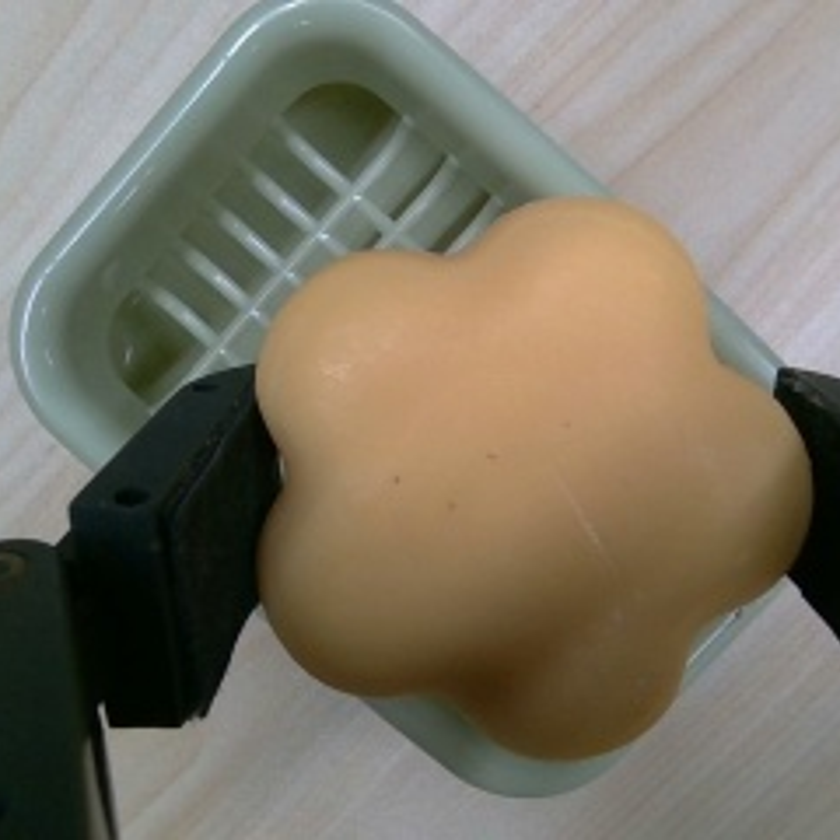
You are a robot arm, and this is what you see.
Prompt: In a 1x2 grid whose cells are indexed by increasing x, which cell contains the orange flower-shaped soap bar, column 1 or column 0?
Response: Column 1.

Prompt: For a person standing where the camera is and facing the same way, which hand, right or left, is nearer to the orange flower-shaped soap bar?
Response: Right.

